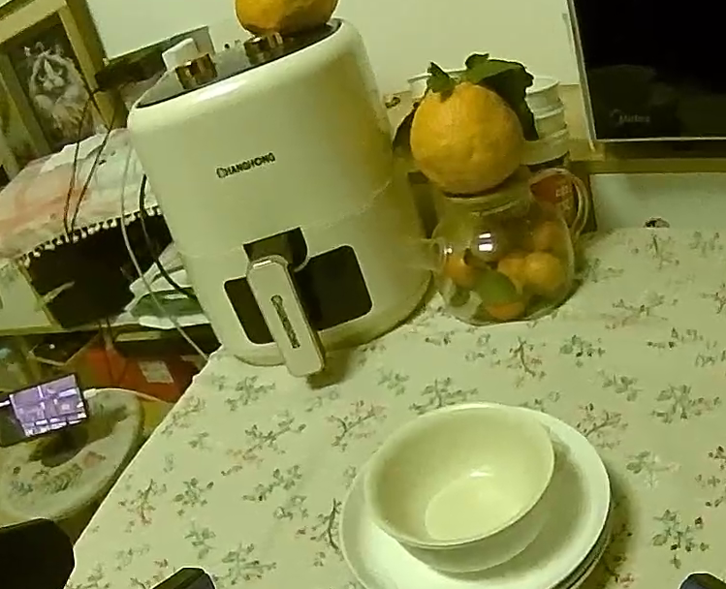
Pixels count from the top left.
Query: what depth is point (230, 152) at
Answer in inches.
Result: Roughly 24.1 in.
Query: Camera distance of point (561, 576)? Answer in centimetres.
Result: Roughly 38.5 cm.
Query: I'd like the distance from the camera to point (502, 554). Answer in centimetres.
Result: Roughly 39.0 cm.
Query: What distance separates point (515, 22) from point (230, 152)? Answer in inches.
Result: Roughly 22.3 in.
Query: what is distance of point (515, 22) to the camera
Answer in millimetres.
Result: Roughly 982 mm.
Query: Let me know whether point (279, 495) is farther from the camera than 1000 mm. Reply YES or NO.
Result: NO.
